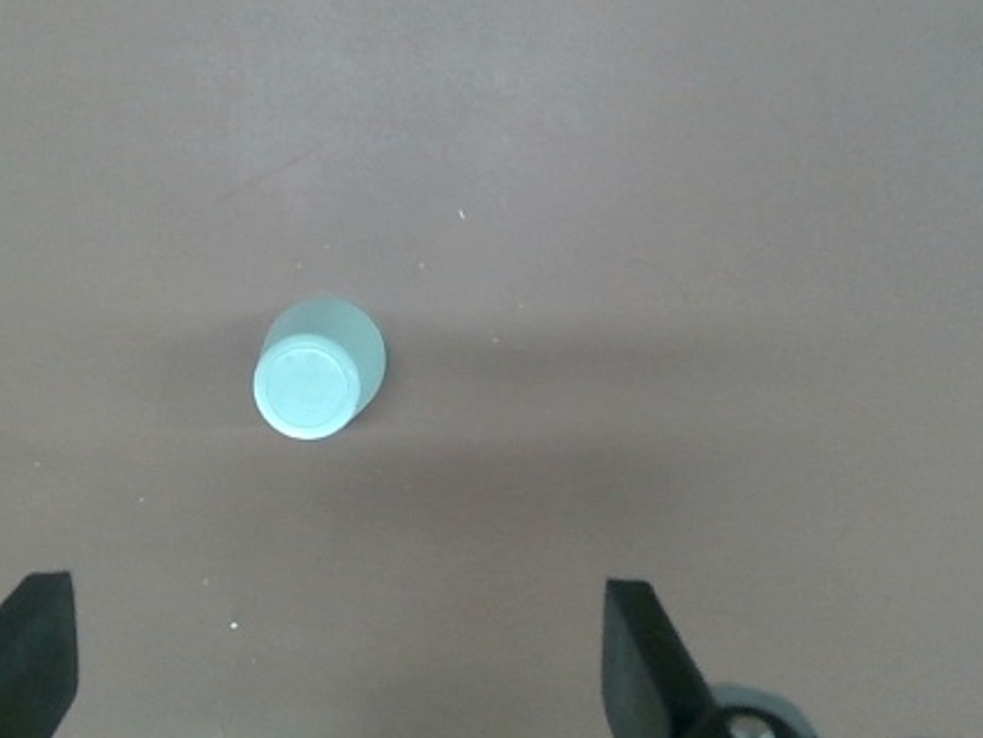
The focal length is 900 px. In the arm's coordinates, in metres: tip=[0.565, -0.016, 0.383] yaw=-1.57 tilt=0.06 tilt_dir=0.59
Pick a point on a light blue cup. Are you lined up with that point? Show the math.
Light blue cup: pixel (322, 362)
Where the gripper would land: (406, 330)
Error right in the picture: about -0.041 m
Error up in the picture: about -0.005 m
Picture right, in the arm's axes = (cos(yaw), sin(yaw)) = (cos(-1.57), sin(-1.57)) = (0.001, -1.000)
Picture up, in the arm's axes = (-sin(yaw), cos(yaw)) = (1.000, 0.001)
Move = error right * picture right + error up * picture up = -0.041 * (0.001, -1.000) + (-0.005) * (1.000, 0.001) = (-0.005, 0.041) m
New position = tip + move = (0.565, -0.016) + (-0.005, 0.041) = (0.560, 0.025) m
Distance to move = sqrt((-0.005)^2 + 0.041^2) = 0.041 m
Lined up (within 0.02 m)? 0.041 >= 0.02, so no
